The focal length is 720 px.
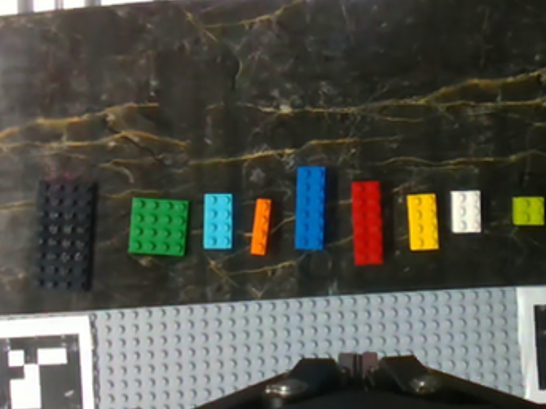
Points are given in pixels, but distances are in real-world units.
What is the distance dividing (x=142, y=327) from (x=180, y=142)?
0.109 metres

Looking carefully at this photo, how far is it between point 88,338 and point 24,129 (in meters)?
0.127

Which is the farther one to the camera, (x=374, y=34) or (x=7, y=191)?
(x=7, y=191)

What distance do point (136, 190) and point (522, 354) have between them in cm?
24.5

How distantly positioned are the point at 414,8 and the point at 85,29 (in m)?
0.194

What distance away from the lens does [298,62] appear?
42.2 centimetres

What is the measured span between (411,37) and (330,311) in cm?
16.8

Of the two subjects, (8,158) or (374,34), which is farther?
(8,158)

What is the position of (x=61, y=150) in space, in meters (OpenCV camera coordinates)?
(-0.122, -0.032, 0.442)

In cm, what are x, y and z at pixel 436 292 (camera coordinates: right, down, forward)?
(9.5, 5.1, 41.5)

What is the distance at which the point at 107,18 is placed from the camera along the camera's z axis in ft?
1.435

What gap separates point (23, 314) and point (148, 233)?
0.289ft

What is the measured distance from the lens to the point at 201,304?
16.99 inches

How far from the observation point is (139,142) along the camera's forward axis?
436 millimetres

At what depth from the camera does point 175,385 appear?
17.15 inches

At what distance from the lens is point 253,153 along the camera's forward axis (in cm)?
42.7

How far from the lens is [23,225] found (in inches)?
17.55

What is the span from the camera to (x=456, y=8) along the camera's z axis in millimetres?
409

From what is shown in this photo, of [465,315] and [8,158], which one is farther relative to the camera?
[8,158]

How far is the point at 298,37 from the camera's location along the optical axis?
16.61 inches

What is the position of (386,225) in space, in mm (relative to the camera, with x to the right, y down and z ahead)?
(66, 12, 417)
